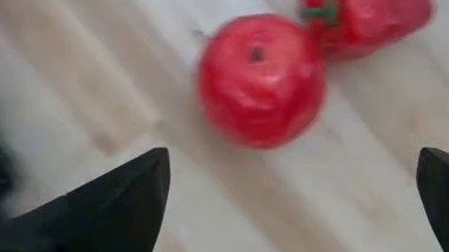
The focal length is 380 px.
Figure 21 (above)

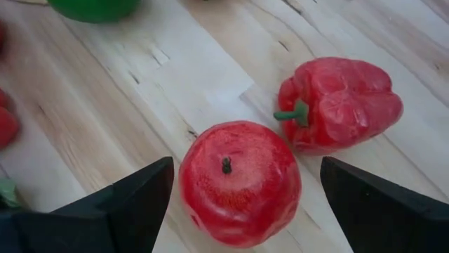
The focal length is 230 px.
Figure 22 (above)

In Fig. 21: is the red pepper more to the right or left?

Right

